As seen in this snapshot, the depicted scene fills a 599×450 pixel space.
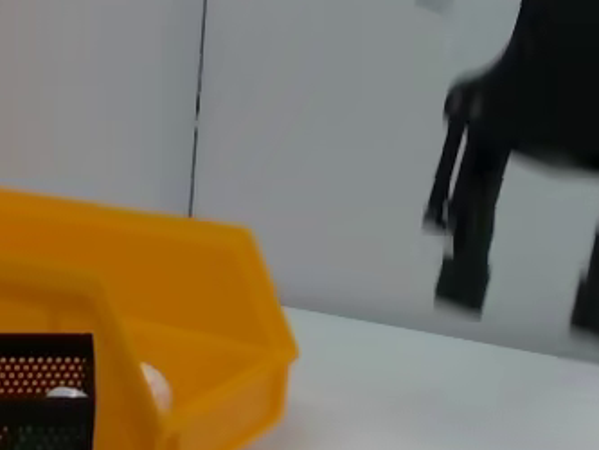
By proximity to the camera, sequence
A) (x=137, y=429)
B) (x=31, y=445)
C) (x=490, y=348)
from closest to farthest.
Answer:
(x=31, y=445)
(x=137, y=429)
(x=490, y=348)

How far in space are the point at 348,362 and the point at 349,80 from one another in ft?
0.846

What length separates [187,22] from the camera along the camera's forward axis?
947 millimetres

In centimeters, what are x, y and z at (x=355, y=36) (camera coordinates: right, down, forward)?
(4.7, -15.9, 91.4)

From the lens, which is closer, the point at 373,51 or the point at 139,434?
the point at 139,434

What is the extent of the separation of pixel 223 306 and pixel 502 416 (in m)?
0.212

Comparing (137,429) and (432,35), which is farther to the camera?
(432,35)

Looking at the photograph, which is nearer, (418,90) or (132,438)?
(132,438)

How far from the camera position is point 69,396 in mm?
350

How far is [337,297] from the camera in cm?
94.1

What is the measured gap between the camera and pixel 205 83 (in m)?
0.965

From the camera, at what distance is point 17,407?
0.344 metres

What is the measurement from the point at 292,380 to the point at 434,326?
0.702 ft

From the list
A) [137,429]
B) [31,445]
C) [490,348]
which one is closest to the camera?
[31,445]

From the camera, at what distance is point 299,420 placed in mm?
665

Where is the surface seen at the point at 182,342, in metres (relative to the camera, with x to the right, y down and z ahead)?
(-0.064, 0.065, 0.608)

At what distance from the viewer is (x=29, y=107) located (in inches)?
29.60

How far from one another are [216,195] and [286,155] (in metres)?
0.076

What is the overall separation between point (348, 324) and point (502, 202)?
0.522 ft

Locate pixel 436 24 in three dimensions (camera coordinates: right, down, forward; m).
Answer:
(0.112, -0.165, 0.888)

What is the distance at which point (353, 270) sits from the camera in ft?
3.064

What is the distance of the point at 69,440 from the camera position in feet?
1.151

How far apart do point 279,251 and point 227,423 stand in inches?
17.47
